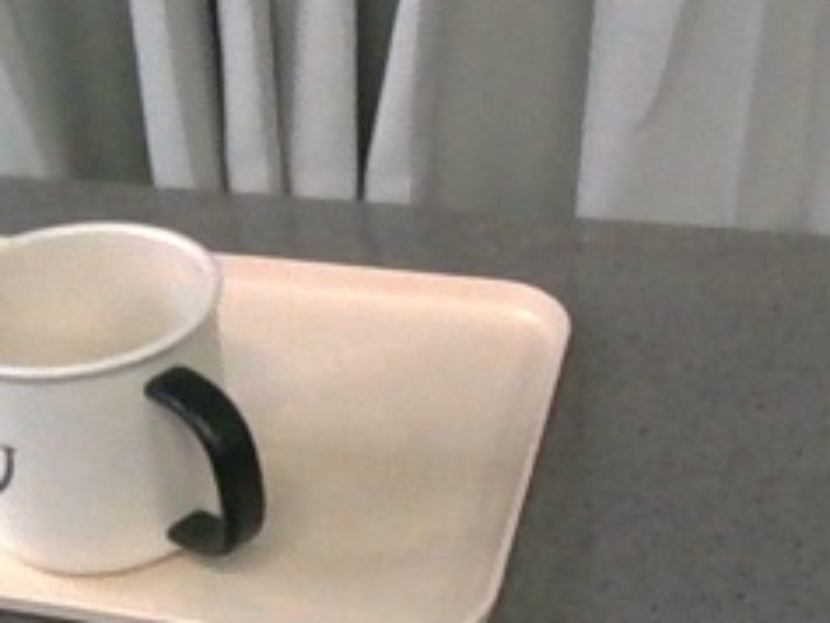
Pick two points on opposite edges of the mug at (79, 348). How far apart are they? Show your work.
Real size ≈ 12.3 cm
Endpoints: (54, 227), (126, 570)
Size in the image = √((126 - 54)² + (570 - 227)²) = 350 px
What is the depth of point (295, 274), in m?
0.63
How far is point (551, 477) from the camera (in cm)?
51.1
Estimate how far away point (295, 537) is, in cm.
48.3
